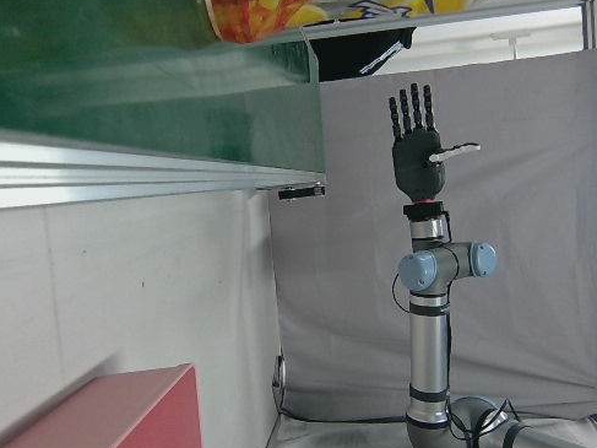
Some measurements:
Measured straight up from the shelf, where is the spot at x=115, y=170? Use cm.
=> 0.0
